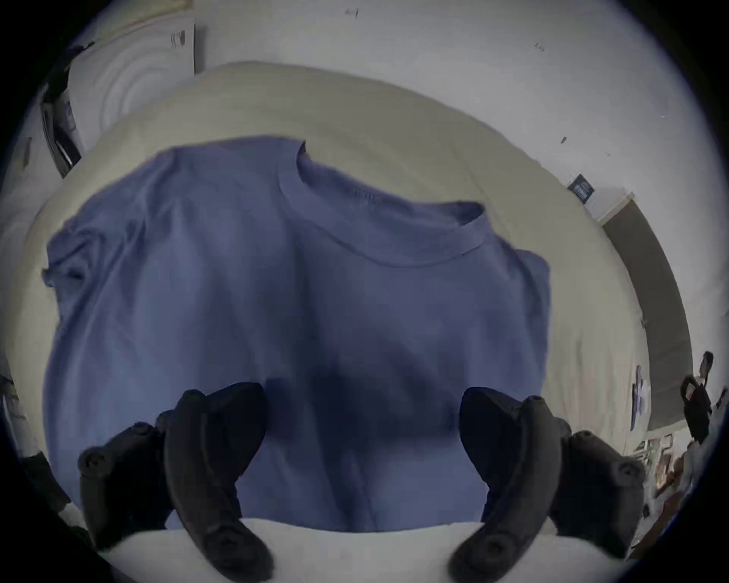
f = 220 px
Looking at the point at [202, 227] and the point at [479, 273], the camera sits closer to the point at [202, 227].
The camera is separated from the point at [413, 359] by 119 mm.
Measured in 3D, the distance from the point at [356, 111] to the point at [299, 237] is 266 mm.
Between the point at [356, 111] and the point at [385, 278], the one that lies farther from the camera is the point at [356, 111].
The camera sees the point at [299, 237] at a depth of 132 mm.
